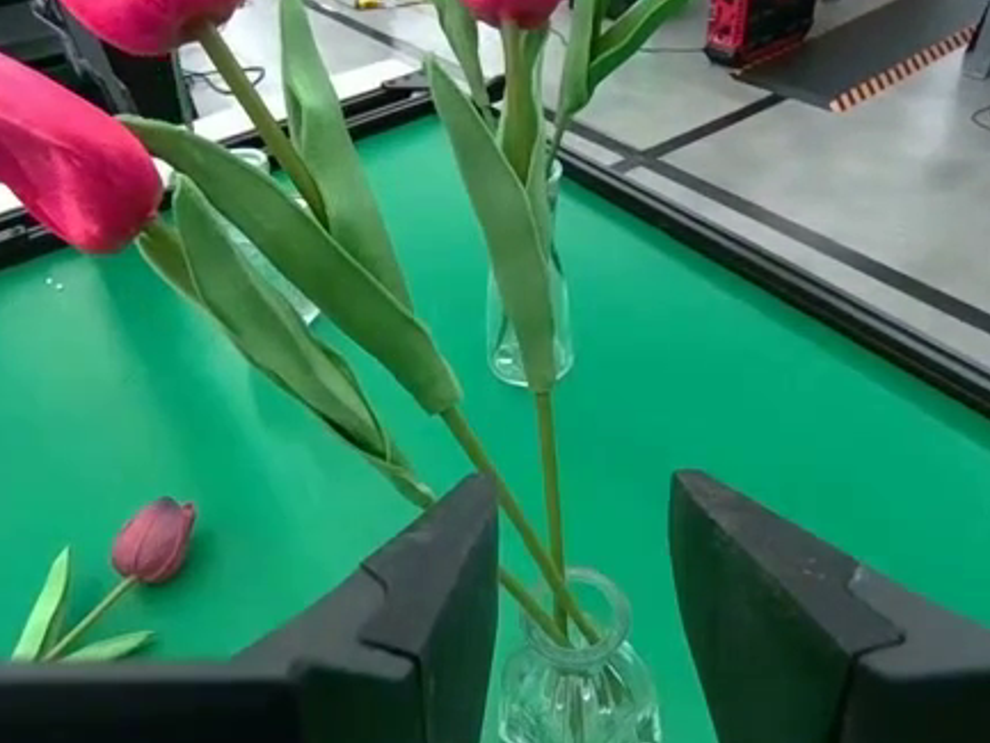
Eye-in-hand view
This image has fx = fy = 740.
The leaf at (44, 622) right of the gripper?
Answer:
no
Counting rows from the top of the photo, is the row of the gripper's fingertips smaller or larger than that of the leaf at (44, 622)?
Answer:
The row number is smaller for the gripper's fingertips.
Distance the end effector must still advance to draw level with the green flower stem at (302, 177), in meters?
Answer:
Roughly 0.078 meters.
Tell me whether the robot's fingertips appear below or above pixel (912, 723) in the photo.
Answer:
In the photo, the robot's fingertips are above pixel (912, 723).
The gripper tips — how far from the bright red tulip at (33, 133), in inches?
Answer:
4.7 inches, roughly.
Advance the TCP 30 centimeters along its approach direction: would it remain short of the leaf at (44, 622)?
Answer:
no
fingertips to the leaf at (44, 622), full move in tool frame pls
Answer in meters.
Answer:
In the end effector's own frame, reaching the leaf at (44, 622) takes a move of 0.249 meters left, 0.189 meters down and 0.204 meters forward.
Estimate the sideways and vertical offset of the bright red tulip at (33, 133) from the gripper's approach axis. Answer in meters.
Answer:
Move the gripper 0.098 meters left and 0.050 meters up.
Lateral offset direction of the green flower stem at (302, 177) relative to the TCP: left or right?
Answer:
Hmm, left.
